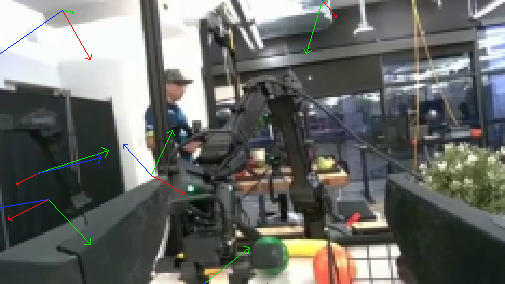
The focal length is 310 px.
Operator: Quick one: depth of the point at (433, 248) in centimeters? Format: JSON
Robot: {"estimate_cm": 8}
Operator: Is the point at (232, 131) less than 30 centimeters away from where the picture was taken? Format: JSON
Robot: {"estimate": false}
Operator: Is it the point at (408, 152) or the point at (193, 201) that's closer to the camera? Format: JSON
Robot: {"estimate": "point at (193, 201)"}
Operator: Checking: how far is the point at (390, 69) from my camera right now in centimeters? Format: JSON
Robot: {"estimate_cm": 452}
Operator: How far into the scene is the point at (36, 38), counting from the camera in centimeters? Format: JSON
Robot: {"estimate_cm": 383}
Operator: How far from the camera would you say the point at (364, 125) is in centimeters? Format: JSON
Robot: {"estimate_cm": 454}
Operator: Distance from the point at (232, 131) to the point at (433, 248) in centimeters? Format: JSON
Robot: {"estimate_cm": 46}
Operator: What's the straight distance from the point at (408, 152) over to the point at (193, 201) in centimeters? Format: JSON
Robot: {"estimate_cm": 427}
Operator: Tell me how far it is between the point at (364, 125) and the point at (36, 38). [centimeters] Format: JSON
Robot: {"estimate_cm": 451}
